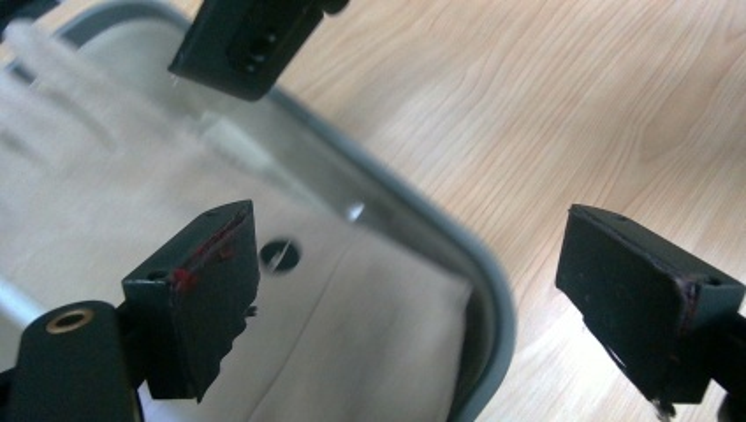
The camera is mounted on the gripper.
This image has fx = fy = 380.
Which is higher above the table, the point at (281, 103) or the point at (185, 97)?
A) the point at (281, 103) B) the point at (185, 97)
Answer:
A
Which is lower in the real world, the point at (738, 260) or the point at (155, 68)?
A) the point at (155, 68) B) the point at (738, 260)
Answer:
B
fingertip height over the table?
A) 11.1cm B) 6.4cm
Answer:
A
